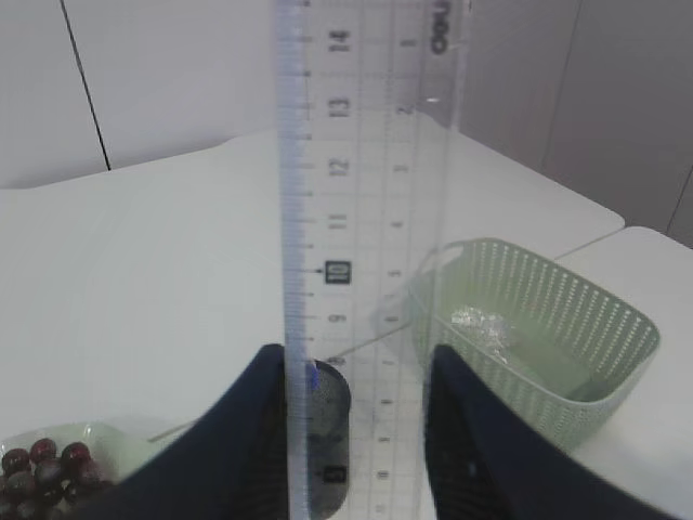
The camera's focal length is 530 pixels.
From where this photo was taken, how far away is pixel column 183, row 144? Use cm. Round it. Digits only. 101
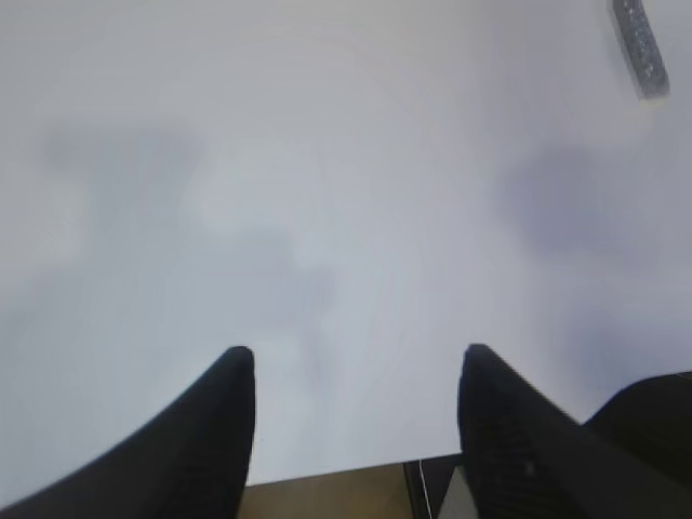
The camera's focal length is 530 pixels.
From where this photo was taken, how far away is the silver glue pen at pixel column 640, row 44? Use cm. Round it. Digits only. 32
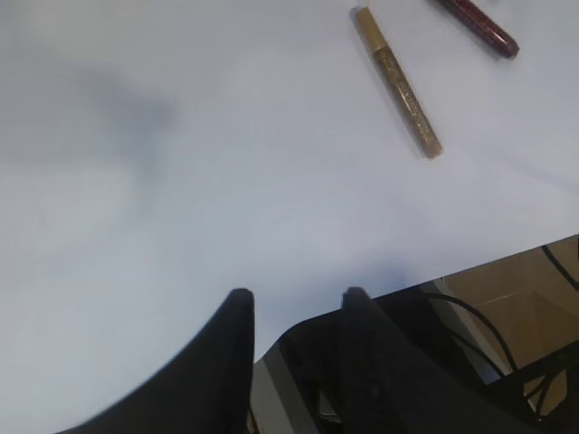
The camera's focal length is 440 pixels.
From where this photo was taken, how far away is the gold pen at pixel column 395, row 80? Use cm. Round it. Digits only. 35
